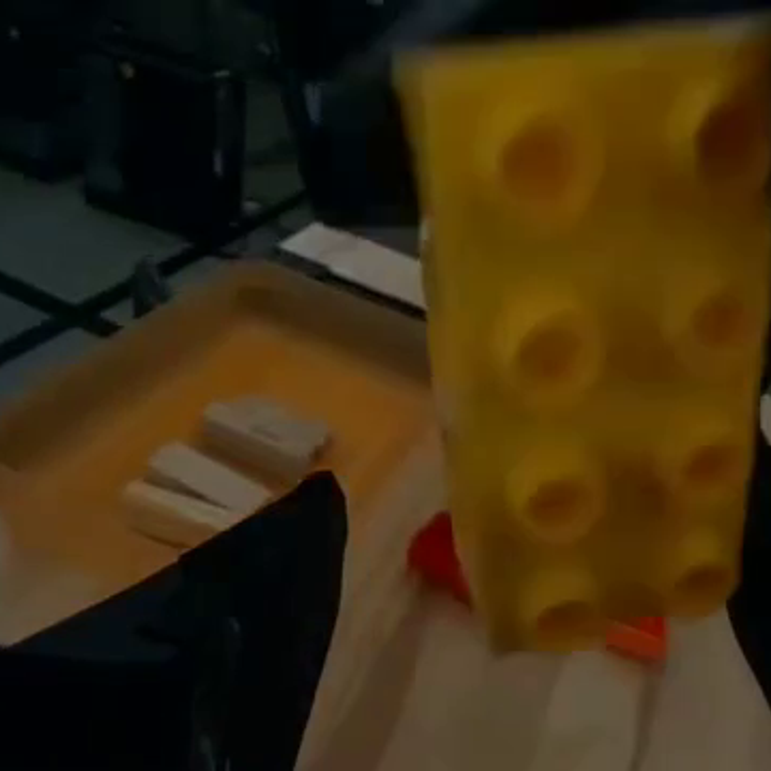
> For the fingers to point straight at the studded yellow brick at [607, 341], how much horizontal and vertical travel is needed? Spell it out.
right three millimetres and up thirty-seven millimetres
